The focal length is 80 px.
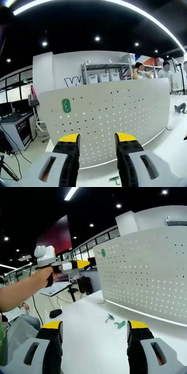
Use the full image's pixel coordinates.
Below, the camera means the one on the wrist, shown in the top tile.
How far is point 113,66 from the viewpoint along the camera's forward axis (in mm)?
2674

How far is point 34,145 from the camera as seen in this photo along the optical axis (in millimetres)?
1318

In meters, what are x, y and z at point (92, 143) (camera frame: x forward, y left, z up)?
(0.271, 0.004, -0.191)

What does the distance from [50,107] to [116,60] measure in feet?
10.65

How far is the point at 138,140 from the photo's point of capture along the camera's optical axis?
324 mm

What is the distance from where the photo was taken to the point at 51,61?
7.250 feet

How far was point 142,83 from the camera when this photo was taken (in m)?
0.32

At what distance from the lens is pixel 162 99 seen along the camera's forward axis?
14.29 inches

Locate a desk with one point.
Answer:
(13, 124)

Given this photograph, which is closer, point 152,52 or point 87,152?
point 87,152

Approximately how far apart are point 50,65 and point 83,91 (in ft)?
8.04

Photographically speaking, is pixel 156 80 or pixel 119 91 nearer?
pixel 119 91

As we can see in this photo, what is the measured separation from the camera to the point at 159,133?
14.76 inches

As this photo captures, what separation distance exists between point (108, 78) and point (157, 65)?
12.404 ft

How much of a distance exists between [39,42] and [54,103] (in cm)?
307.6

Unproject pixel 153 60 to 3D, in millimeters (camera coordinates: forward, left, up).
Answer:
(3578, -3456, 1952)

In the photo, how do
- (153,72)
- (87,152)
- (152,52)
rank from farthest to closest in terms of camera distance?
(152,52)
(153,72)
(87,152)

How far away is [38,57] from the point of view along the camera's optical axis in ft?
6.78
